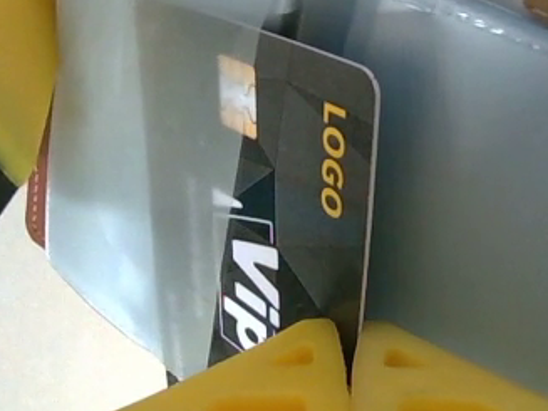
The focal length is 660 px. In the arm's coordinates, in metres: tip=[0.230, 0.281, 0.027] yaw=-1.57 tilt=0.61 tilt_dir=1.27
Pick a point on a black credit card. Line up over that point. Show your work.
Black credit card: pixel (299, 173)
Where the gripper would land: (396, 316)
Gap right in the image: about -0.011 m
Gap up in the image: about 0.024 m
Image right, in the arm's axes = (cos(yaw), sin(yaw)) = (cos(-1.57), sin(-1.57)) = (0.001, -1.000)
Image up, in the arm's axes = (-sin(yaw), cos(yaw)) = (1.000, 0.001)
Move = gap right * image right + gap up * image up = -0.011 * (0.001, -1.000) + 0.024 * (1.000, 0.001) = (0.024, 0.011) m
New position = tip + move = (0.230, 0.281) + (0.024, 0.011) = (0.254, 0.292) m
Distance to move = sqrt(0.024^2 + 0.011^2) = 0.026 m
Lined up to begin with (within 0.02 m)? 0.026 >= 0.02, so no
